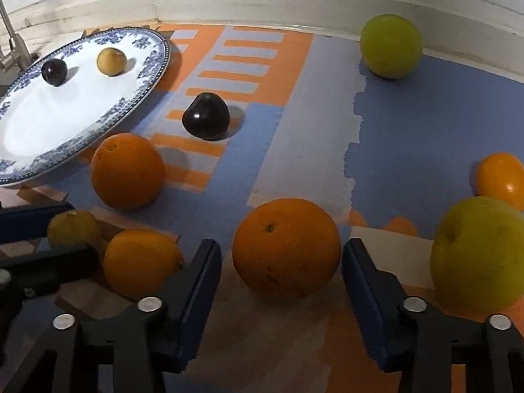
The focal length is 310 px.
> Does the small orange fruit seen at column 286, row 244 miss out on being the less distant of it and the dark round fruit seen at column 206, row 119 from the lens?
no
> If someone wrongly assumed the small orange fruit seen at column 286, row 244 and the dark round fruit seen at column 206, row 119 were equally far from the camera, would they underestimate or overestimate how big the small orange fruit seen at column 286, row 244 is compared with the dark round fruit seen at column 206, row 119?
overestimate
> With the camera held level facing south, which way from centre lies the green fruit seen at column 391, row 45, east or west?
west
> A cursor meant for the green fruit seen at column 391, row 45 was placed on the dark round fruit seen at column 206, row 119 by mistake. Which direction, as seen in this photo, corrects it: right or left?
right
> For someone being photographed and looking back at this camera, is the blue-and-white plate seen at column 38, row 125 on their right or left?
right
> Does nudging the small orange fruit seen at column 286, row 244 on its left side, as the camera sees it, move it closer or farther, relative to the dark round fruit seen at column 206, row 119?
farther
